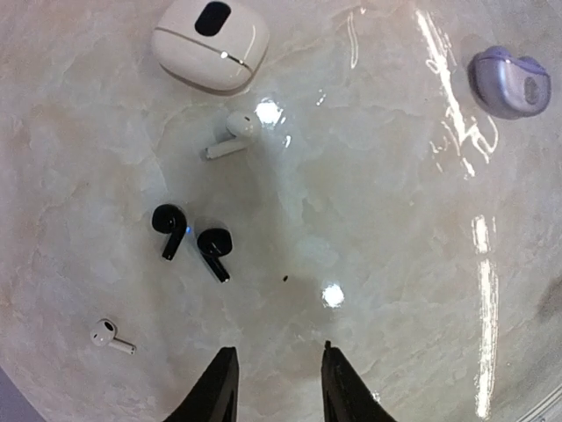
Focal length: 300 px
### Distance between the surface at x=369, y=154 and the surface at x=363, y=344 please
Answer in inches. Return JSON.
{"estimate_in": 4.9}

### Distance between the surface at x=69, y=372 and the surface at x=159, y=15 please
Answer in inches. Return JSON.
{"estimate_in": 10.2}

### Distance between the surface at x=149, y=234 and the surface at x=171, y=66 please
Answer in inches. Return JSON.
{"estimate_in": 3.5}

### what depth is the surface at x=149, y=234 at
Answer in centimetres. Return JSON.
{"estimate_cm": 15.4}

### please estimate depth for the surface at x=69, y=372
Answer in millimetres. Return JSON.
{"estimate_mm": 172}

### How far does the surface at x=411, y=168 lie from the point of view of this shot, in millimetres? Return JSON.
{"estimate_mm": 158}

